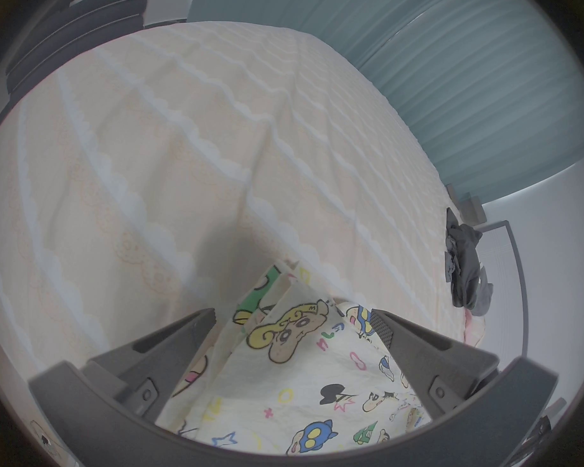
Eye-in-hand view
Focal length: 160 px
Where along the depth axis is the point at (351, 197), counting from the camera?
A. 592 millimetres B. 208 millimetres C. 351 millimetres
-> B
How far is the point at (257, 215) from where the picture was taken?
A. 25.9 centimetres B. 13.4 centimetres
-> B
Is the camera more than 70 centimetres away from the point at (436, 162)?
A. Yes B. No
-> A
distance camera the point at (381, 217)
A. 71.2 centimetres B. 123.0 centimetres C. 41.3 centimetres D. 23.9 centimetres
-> D
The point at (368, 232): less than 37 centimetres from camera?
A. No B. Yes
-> B
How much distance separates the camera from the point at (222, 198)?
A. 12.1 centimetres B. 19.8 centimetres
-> A
